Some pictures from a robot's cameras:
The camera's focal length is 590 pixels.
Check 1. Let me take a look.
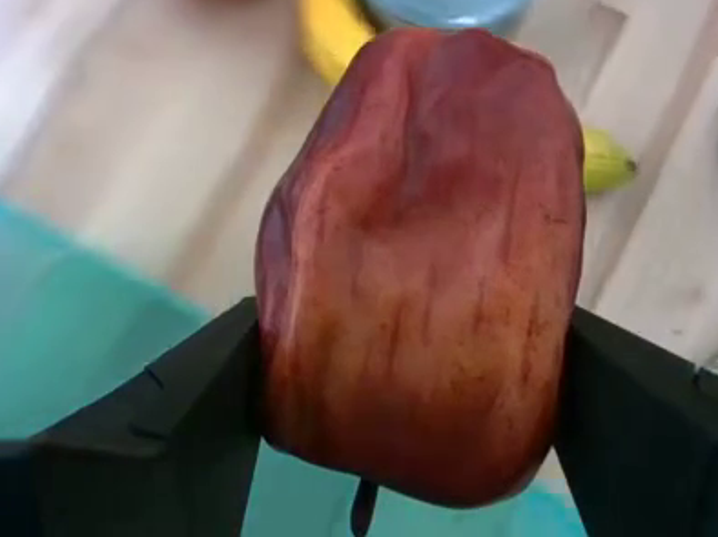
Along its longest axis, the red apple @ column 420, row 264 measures 7 cm.
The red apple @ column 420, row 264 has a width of 5 cm.
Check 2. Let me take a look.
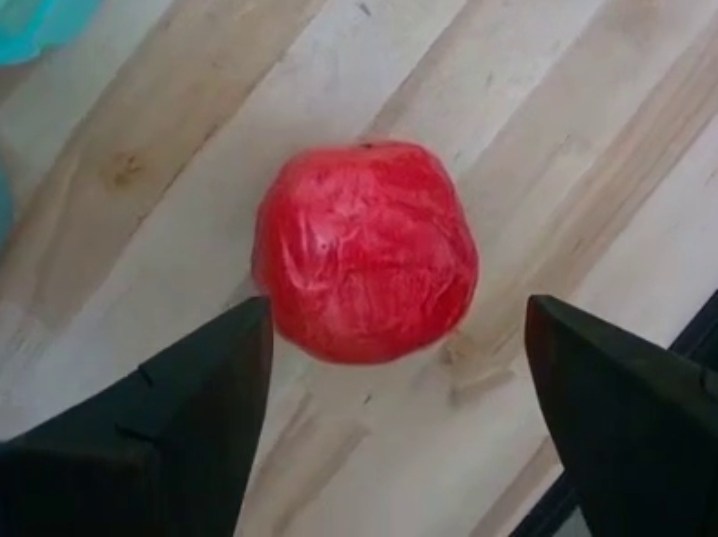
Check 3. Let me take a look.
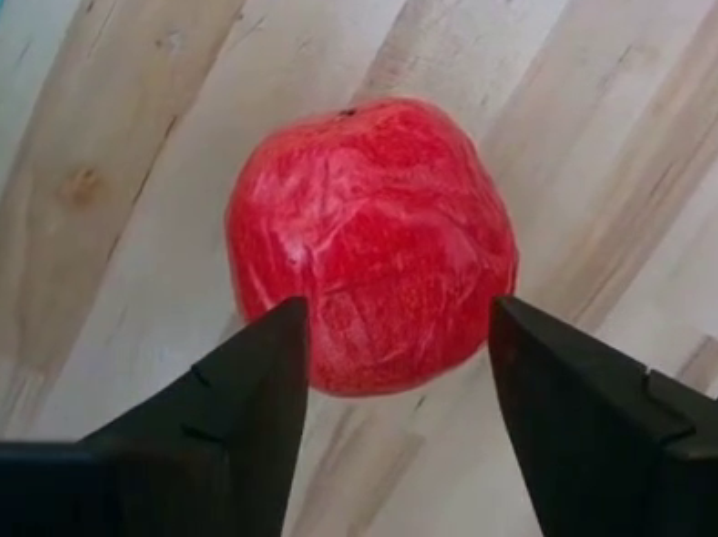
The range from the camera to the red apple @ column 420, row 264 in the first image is 8 cm.
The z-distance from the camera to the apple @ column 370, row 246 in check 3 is 13 cm.
